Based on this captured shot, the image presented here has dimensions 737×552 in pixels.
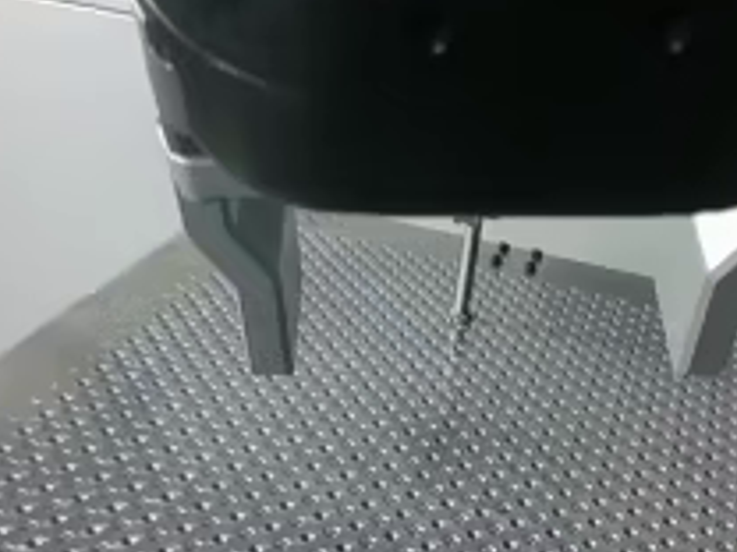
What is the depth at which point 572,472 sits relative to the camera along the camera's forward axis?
2.085 ft

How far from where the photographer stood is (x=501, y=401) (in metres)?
0.701

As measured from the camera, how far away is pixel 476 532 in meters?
0.574

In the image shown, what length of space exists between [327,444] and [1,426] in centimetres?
18.6

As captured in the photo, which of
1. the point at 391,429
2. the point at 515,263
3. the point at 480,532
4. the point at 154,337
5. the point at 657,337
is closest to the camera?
the point at 480,532

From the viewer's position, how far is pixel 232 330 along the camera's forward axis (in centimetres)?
75.0

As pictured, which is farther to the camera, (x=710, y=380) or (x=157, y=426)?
(x=710, y=380)

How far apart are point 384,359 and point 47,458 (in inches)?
9.30

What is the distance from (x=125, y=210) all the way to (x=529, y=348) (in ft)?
3.381

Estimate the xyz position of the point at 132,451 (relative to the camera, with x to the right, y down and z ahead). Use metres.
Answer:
(-0.133, 0.099, 0.610)

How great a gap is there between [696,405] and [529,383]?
0.371ft

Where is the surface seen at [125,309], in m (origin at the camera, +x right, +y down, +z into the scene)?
(-0.171, 0.024, 0.763)

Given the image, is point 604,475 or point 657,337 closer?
point 604,475

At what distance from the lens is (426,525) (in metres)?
0.576

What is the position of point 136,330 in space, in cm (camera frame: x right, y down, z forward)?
(-15.8, 3.7, 73.7)

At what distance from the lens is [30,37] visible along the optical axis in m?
1.589

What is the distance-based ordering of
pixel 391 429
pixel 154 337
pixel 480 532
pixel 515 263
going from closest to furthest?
pixel 480 532 < pixel 391 429 < pixel 154 337 < pixel 515 263

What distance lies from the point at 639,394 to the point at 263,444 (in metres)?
0.264

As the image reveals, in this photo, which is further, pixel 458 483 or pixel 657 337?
pixel 657 337

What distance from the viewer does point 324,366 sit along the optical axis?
2.363 feet

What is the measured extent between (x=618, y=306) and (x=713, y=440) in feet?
0.624

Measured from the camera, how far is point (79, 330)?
2.392 feet

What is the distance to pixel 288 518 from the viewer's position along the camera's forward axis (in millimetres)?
571
